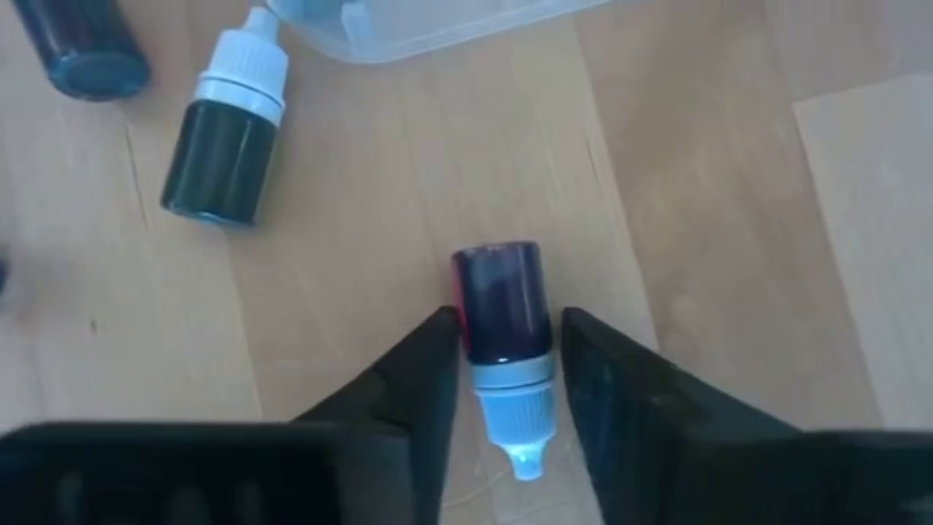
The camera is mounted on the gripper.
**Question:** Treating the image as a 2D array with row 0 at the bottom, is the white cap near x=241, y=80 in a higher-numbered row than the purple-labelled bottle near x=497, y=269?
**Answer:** yes

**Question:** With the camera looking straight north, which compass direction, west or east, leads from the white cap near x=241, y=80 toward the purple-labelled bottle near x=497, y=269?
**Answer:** east

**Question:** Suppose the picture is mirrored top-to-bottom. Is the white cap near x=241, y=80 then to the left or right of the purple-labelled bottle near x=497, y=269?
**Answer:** left

